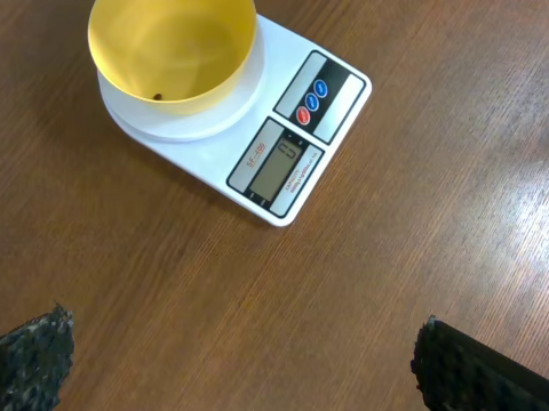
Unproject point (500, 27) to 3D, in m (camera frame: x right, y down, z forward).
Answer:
(0.209, -0.165, 0.356)

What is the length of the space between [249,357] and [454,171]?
23.1cm

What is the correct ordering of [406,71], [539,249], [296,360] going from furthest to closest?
[406,71], [539,249], [296,360]

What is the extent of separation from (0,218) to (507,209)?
17.09 inches

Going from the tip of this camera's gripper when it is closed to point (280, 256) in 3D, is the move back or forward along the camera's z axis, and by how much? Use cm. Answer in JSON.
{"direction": "forward", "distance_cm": 21.2}

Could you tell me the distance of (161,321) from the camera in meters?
0.294

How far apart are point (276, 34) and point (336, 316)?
244 mm

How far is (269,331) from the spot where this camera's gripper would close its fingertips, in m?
0.211

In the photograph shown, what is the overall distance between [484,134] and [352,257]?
0.525 ft

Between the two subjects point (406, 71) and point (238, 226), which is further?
point (406, 71)

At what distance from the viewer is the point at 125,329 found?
0.292 meters

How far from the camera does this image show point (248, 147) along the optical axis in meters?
0.303

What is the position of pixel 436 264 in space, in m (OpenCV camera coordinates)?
(0.131, 0.048, 0.309)

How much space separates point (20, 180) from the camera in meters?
0.316

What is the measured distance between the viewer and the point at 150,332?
11.50 inches

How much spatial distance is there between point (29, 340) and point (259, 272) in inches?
9.25

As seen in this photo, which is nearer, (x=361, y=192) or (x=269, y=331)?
(x=269, y=331)

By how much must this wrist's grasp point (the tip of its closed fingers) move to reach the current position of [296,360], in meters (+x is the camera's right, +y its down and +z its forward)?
(0.024, 0.087, 0.196)

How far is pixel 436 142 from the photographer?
0.331 meters

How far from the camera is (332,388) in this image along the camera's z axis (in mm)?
287

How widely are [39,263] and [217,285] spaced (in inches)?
6.07

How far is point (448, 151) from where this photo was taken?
0.330m

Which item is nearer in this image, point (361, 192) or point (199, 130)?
point (199, 130)

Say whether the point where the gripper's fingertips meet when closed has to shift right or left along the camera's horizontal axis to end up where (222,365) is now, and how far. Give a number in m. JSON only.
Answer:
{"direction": "left", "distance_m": 0.034}

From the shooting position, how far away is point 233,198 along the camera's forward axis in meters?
0.296

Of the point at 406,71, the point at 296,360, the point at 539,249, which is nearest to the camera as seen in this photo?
the point at 296,360

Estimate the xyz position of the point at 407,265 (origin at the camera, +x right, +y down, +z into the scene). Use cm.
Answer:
(10.8, 4.9, 30.8)
